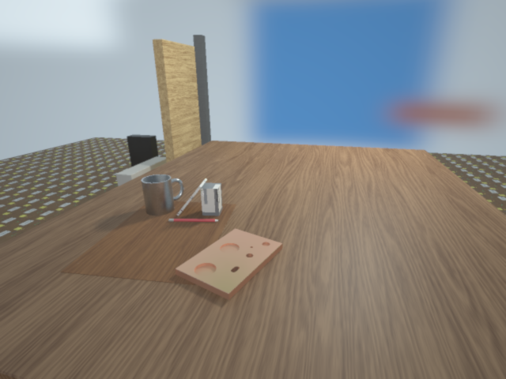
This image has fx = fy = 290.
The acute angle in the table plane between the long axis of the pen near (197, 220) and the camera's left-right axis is 3 degrees.
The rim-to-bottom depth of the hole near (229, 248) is 0.4 centimeters.
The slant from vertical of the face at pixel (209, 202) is 0 degrees.
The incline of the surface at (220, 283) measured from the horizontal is 1 degree.
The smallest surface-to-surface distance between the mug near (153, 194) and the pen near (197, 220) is 4.2 centimeters.
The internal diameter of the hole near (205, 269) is 3.9 centimeters.
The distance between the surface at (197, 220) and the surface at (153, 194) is 13.2 centimeters.
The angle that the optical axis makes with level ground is 21 degrees.
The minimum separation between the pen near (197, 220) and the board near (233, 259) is 7.2 centimeters.
